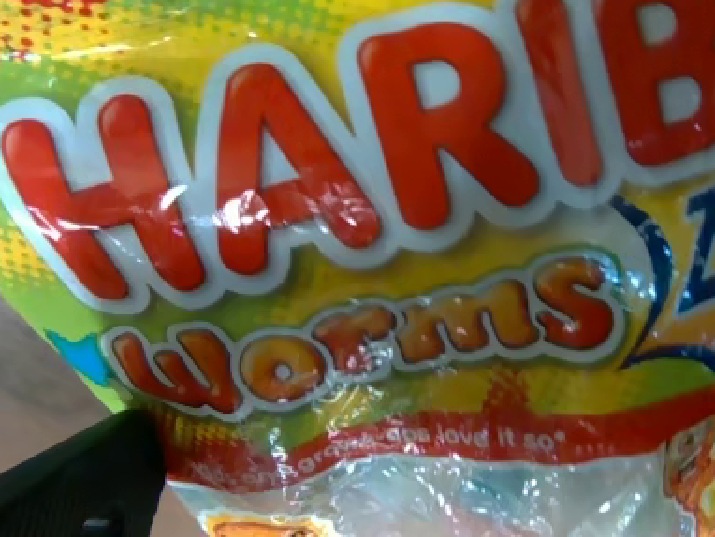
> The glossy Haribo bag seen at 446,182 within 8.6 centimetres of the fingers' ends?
yes
